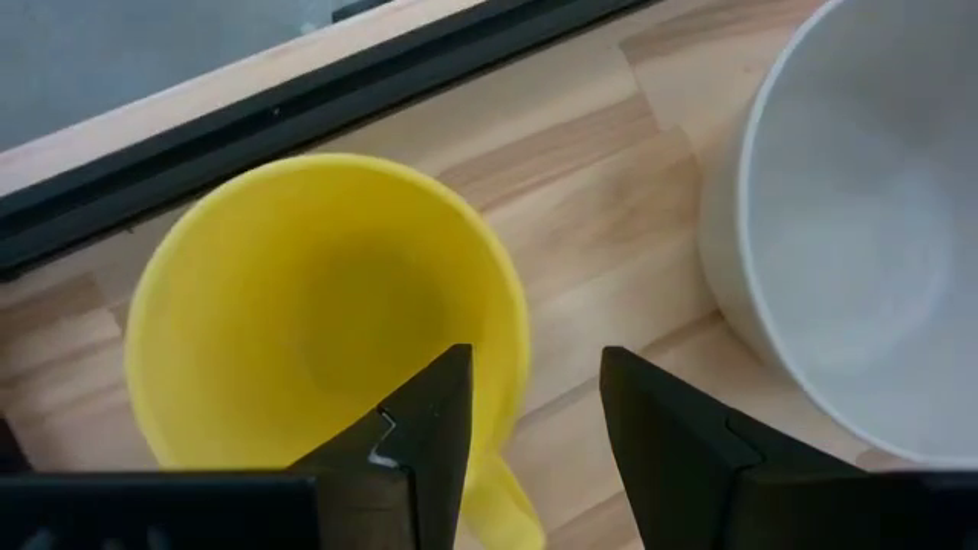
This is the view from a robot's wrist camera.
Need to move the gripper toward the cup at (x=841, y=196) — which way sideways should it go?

right

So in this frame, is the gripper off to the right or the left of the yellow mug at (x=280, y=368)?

right

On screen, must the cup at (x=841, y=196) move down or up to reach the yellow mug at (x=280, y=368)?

down

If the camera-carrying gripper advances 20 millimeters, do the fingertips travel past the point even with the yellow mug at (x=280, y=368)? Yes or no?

no

